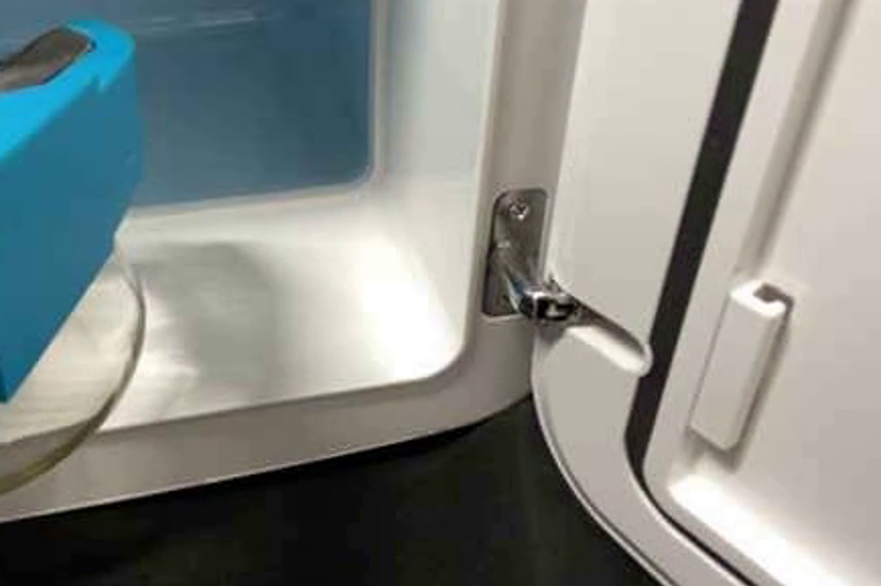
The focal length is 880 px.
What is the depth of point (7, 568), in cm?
20.4
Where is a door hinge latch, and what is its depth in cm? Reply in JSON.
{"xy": [514, 284], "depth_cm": 19.4}
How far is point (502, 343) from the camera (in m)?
0.212
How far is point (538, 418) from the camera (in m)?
0.209
